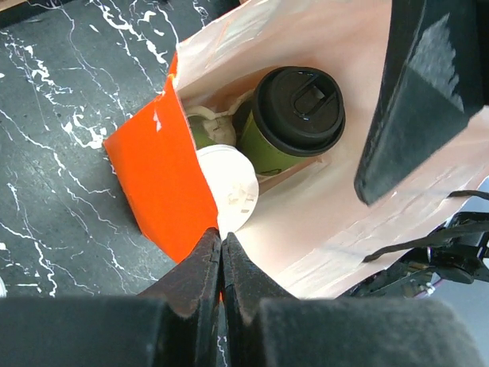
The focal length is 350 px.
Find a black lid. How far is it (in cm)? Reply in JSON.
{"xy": [298, 107], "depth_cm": 25.5}
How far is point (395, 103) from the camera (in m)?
0.14
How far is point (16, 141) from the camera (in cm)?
32.9
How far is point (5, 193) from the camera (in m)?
0.33
